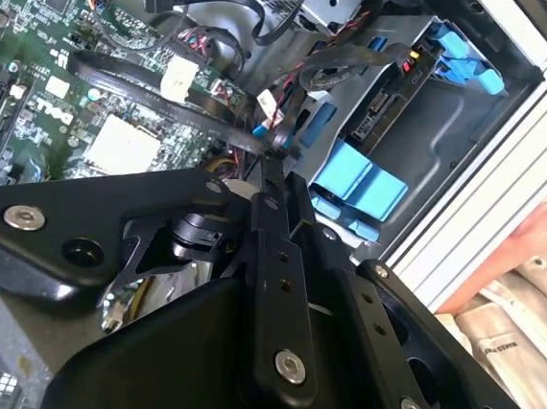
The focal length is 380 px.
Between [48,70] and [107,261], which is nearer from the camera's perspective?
[107,261]

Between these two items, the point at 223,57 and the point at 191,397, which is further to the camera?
the point at 223,57

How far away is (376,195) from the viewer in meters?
0.218

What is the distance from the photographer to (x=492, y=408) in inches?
3.13

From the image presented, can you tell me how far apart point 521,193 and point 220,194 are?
1.525 feet

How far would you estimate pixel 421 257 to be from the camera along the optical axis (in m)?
0.465

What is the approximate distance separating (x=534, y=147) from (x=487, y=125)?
0.273 meters

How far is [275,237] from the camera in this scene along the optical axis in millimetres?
100

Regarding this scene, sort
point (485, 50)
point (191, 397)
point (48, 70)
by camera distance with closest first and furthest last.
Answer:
point (191, 397) < point (485, 50) < point (48, 70)

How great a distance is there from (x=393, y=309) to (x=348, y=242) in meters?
0.123

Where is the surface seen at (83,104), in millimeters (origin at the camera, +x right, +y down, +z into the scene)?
(-143, -75, 281)

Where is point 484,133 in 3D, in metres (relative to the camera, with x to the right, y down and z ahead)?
(0.118, -0.040, 0.214)

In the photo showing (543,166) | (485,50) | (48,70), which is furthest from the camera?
(543,166)

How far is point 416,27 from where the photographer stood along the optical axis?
188 mm

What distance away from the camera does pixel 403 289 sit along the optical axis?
11.2 cm

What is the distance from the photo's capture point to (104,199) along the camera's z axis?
0.083 meters

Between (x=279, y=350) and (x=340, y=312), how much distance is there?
27 mm

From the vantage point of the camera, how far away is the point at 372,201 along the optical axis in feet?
0.718

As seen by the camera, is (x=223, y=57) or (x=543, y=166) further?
(x=543, y=166)

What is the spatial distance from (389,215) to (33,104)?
265 mm

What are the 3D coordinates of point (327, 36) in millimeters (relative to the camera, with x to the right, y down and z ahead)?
(35, -110, 248)

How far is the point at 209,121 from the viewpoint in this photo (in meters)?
0.148

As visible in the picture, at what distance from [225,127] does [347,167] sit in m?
0.082
